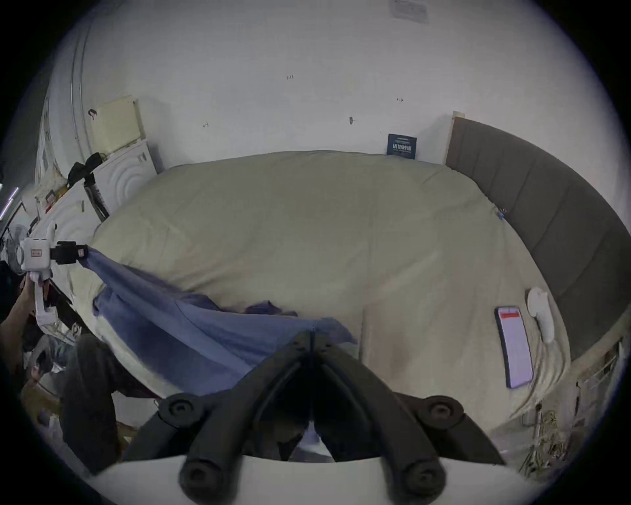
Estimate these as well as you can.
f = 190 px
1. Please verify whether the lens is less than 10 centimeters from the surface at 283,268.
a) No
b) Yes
a)
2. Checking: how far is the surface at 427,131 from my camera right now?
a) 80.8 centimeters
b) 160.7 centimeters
a)
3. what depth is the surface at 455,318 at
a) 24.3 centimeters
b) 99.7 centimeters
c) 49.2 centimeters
a)
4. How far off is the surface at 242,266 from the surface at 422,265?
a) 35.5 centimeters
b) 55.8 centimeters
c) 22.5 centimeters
a)
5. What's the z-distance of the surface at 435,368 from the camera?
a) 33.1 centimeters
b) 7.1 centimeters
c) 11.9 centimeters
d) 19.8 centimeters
d)
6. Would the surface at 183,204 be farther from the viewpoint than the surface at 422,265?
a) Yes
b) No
a)
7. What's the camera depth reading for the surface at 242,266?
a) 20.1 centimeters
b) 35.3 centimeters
b)
